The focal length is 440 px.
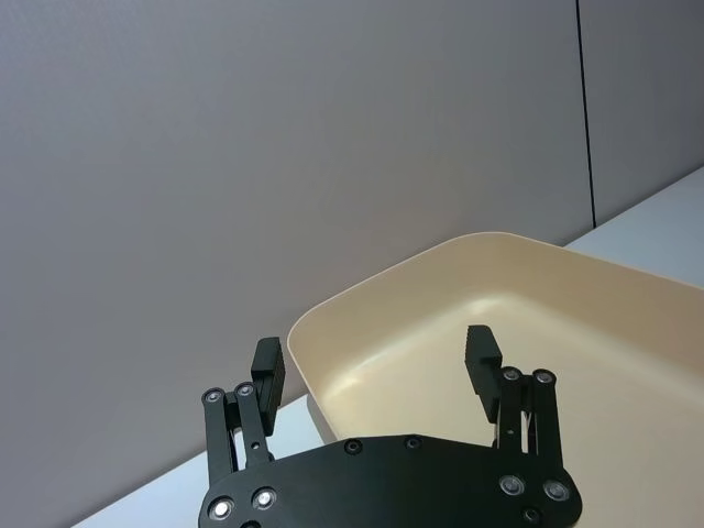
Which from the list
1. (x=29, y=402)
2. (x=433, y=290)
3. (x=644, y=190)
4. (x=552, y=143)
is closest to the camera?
(x=29, y=402)

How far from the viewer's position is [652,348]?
0.319 meters

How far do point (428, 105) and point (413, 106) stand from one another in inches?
0.67

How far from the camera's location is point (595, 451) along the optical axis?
27.9cm

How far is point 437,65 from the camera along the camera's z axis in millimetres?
394

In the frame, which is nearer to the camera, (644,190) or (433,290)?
(433,290)

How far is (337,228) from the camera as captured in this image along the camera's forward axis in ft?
1.287

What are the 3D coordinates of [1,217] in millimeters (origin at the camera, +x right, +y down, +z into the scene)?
(-230, -26, 280)

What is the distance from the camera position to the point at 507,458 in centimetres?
11.5

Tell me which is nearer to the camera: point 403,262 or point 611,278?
point 611,278

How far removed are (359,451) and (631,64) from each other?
57.6 centimetres

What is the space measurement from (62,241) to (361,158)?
239mm

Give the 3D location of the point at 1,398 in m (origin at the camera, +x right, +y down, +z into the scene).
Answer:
(-0.251, 0.101, 0.307)

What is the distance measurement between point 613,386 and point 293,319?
26.3 centimetres

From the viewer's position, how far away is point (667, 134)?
56.9cm

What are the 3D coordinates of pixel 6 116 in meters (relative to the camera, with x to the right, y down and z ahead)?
(-0.217, -0.088, 0.268)

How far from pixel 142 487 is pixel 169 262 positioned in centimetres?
20.0

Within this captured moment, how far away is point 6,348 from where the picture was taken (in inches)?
11.81

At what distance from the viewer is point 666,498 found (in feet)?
0.801

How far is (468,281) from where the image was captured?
1.489 ft

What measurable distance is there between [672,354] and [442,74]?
0.966 feet

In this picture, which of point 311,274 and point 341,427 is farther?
point 311,274

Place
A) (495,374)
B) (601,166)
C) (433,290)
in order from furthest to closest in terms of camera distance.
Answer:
(601,166)
(433,290)
(495,374)
